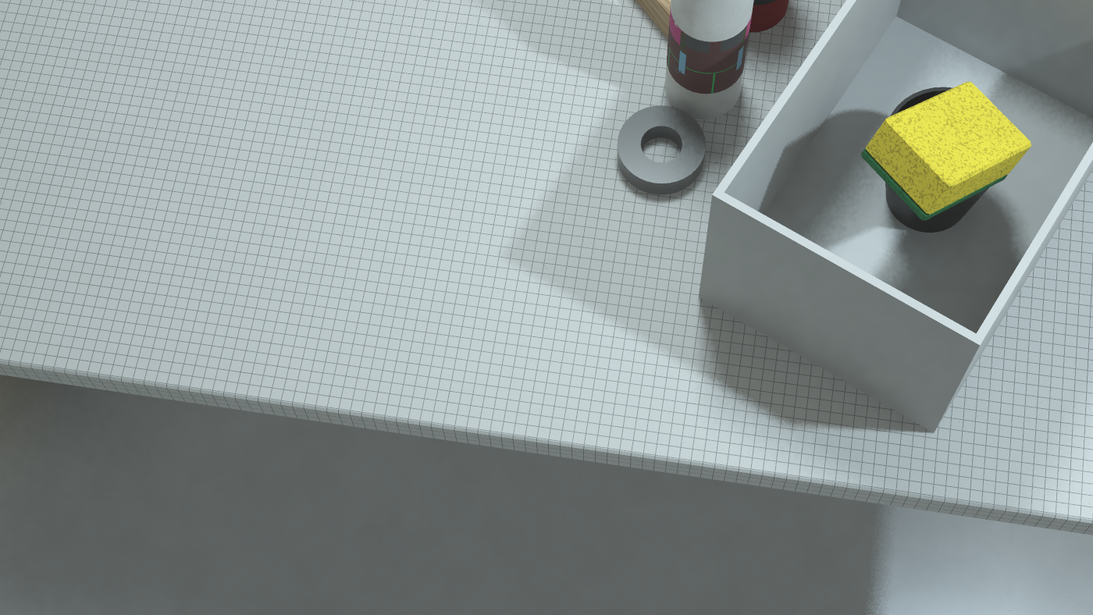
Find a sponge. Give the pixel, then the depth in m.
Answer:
(945, 150), 1.221 m

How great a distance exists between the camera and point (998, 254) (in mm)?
1359

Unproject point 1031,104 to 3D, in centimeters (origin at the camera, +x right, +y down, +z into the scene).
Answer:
(38.0, -15.9, 141.0)

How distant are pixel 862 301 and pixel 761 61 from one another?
0.31 m

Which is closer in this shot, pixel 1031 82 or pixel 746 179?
pixel 746 179

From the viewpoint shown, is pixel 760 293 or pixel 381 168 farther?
pixel 381 168

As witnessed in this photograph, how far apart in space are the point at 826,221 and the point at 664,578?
2.079ft

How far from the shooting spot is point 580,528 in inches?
75.49

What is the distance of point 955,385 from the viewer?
4.007ft

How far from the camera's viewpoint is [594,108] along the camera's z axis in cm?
142.1

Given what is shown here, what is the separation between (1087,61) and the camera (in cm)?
134.8

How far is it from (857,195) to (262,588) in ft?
2.75

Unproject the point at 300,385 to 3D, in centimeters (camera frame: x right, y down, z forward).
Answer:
(-18.3, 5.8, 133.5)

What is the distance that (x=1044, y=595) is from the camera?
1877mm

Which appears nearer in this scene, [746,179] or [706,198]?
[746,179]

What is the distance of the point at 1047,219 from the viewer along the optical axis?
1186 mm

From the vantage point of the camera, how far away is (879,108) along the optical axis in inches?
55.58

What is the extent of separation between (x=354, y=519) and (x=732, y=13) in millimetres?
848
